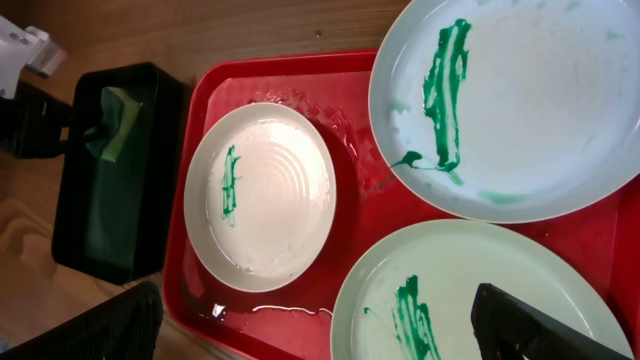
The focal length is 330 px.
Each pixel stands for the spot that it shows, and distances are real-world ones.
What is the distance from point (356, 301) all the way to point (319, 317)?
0.046 m

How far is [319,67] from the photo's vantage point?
31.4cm

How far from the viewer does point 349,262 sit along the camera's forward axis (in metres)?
0.285

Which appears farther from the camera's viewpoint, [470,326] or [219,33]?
[219,33]

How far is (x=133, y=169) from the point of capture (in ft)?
1.426

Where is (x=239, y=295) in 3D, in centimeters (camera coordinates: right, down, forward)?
(-8.0, 12.1, 33.5)

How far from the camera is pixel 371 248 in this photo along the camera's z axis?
10.07 inches

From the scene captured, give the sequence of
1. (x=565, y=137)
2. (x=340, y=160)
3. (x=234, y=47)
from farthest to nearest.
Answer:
1. (x=234, y=47)
2. (x=340, y=160)
3. (x=565, y=137)

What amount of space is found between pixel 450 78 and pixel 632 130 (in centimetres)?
11.4

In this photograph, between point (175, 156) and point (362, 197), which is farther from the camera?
point (175, 156)

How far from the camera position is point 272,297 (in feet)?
1.040

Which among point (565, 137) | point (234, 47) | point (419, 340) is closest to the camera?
point (565, 137)

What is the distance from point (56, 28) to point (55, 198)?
317 millimetres

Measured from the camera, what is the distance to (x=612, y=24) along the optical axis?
20.1 cm

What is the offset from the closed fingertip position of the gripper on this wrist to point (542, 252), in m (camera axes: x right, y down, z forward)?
(0.149, 0.014, 0.118)

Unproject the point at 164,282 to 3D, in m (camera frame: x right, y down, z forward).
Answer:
(-0.174, 0.118, 0.368)

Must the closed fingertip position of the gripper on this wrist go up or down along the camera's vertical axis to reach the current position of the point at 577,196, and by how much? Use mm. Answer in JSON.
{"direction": "up", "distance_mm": 24}

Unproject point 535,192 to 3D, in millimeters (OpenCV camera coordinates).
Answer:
(152, 9, 225)

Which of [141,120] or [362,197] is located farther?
[141,120]

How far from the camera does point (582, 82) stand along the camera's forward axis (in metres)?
0.212

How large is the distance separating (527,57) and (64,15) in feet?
2.385

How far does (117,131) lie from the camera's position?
448mm

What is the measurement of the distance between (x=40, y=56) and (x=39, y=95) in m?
0.039

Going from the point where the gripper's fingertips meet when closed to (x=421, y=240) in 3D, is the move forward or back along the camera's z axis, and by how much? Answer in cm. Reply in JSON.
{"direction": "forward", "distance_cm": 15.6}

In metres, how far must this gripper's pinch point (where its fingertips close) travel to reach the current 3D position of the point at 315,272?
0.211

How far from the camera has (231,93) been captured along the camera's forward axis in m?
0.370

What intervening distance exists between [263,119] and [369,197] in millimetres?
137
